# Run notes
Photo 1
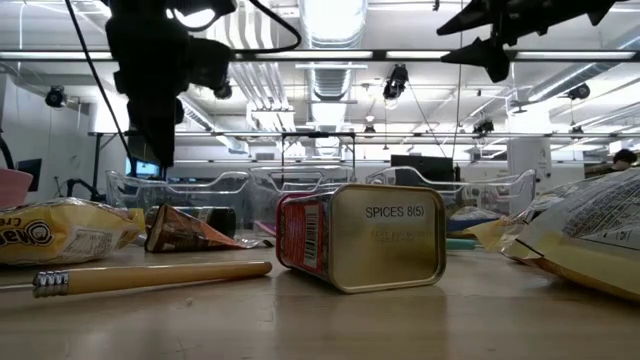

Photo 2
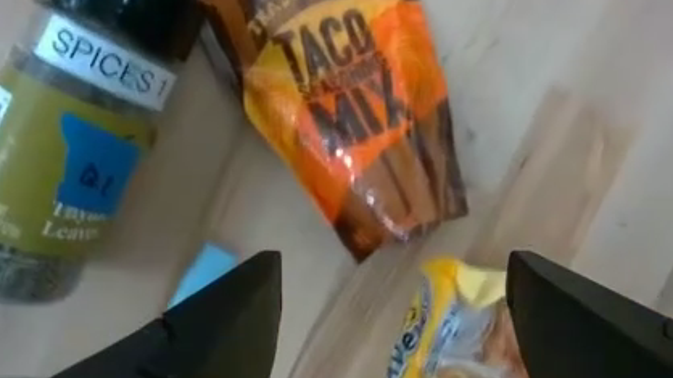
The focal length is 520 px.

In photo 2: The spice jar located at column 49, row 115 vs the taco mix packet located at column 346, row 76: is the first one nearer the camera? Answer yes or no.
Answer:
Yes
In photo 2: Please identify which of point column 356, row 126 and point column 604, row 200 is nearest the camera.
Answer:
Point column 356, row 126
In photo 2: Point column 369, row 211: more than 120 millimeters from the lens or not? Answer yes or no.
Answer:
Yes
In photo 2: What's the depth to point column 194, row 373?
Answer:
~62 millimeters
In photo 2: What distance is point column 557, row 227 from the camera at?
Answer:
~207 millimeters
